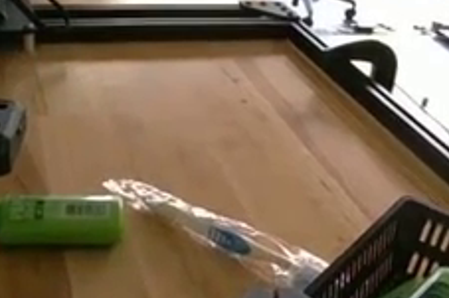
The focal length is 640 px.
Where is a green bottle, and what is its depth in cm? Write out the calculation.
Position in the image: (20, 220)
Edge pixels: (43, 196), (43, 245)
Size in pixels = 245 - 196 = 49 px
True size ≈ 3.1 cm
Distance = focal length · true size / size in pixels = 640 · 3.1 / 49 = 40.5 cm
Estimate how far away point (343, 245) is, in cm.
44.6
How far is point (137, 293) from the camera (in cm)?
38.4
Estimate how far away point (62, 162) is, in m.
0.496
